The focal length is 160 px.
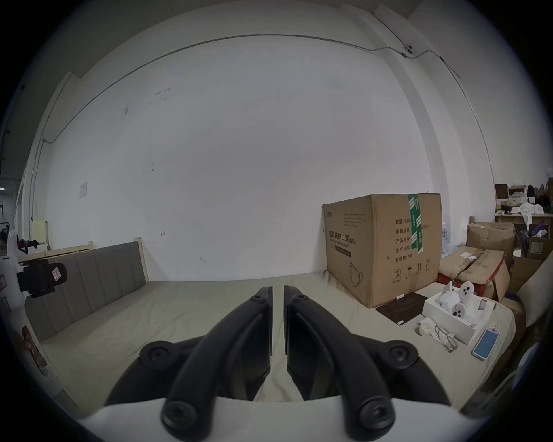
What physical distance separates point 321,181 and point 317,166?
4.62 inches

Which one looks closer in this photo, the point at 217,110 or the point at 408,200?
the point at 408,200

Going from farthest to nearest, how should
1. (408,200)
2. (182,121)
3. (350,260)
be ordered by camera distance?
(182,121) → (350,260) → (408,200)

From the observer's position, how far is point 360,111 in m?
1.175

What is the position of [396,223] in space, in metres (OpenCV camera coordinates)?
(0.511, 0.008, 0.576)

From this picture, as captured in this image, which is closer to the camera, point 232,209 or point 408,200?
point 408,200

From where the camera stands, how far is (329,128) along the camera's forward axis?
1167 millimetres

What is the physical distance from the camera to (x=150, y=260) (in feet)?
3.598

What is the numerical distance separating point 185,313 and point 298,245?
0.857 meters

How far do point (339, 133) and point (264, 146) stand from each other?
25.20 inches

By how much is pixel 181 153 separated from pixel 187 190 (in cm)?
31.9

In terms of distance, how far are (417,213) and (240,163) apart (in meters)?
1.149

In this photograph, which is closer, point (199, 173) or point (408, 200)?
point (408, 200)

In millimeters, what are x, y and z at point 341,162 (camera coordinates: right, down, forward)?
(517, -465, 1182)

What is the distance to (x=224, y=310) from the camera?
0.697 meters

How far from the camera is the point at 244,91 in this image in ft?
3.672

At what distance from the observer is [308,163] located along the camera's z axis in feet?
3.830

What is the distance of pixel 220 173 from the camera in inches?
44.48

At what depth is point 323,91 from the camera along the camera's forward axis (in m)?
1.154

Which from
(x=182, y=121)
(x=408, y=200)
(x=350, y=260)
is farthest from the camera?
(x=182, y=121)

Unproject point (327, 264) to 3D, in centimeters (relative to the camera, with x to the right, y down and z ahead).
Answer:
(38.9, 33.6, 119.1)

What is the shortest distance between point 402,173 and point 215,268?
1850 millimetres

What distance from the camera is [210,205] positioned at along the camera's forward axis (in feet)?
3.708
